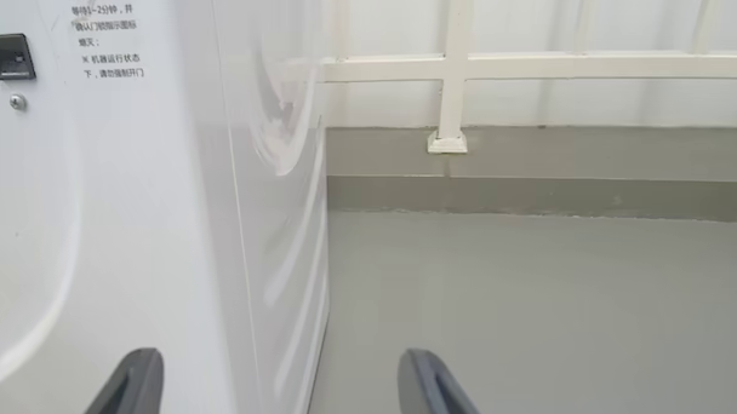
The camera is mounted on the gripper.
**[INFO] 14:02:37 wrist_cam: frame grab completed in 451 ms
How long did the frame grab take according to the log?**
451 ms

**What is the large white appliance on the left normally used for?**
Washing clothes

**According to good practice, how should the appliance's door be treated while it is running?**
Don't force it open

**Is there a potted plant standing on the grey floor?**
No, there is no plant on the floor.

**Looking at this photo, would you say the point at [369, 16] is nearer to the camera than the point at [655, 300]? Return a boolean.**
False

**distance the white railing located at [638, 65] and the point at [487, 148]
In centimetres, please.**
24.4 centimetres

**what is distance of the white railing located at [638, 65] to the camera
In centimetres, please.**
100.2 centimetres

